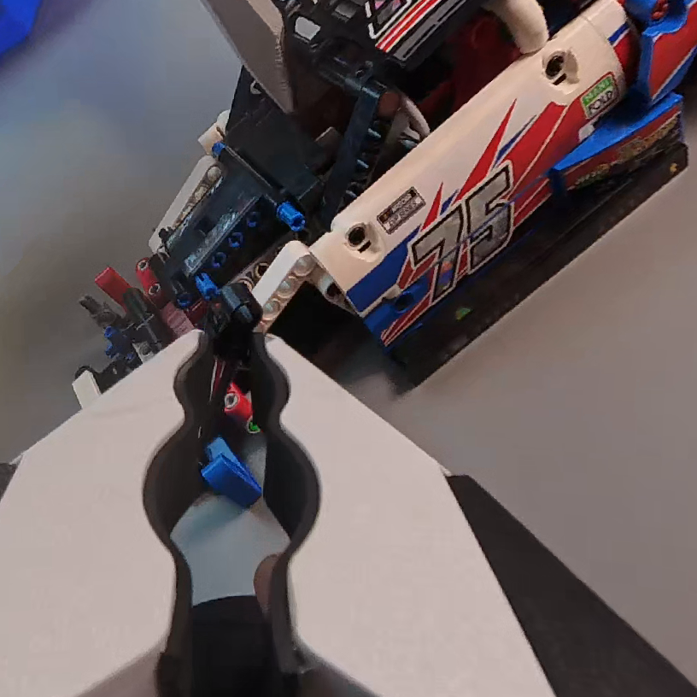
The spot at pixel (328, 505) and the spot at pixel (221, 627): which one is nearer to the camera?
The spot at pixel (328, 505)
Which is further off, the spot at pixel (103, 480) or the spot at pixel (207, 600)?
The spot at pixel (207, 600)
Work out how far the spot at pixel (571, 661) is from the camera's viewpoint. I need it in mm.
72mm
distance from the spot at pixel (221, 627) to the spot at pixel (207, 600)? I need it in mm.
26mm
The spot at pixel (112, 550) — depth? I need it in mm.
77mm
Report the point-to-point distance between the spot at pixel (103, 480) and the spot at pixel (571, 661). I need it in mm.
59mm
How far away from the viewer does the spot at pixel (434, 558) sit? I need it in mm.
82mm
